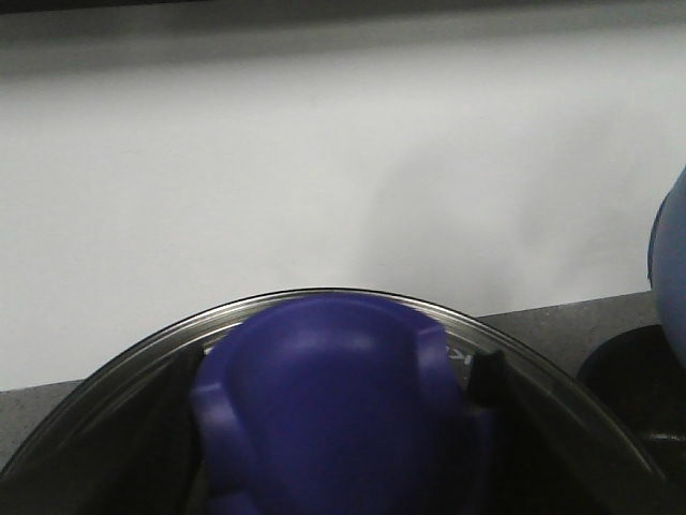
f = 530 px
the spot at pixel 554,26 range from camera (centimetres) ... 38
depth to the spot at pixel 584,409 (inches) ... 6
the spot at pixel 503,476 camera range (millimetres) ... 94
